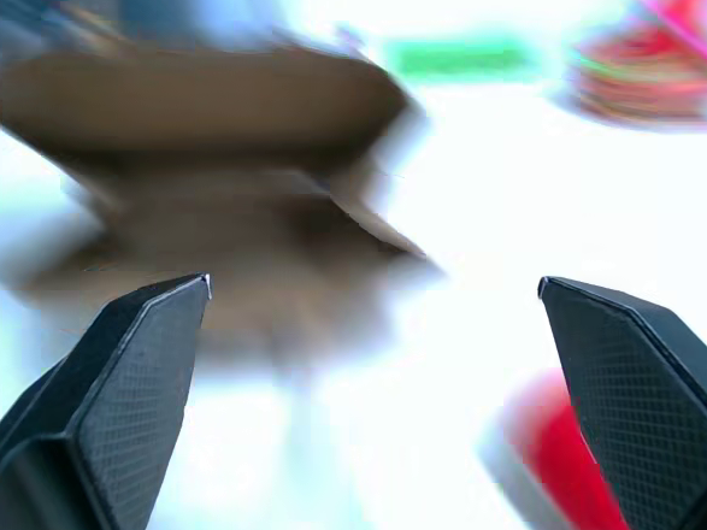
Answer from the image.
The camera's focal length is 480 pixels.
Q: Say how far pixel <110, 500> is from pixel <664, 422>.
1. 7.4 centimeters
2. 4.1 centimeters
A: 1
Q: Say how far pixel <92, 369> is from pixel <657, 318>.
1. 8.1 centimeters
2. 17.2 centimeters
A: 1
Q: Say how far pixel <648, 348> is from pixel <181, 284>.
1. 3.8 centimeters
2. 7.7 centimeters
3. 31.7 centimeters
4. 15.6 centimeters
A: 2
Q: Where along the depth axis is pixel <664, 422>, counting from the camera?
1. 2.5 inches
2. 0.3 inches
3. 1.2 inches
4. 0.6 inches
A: 1
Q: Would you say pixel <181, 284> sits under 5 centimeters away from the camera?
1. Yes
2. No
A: 2
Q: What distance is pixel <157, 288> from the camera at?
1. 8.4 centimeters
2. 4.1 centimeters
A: 1
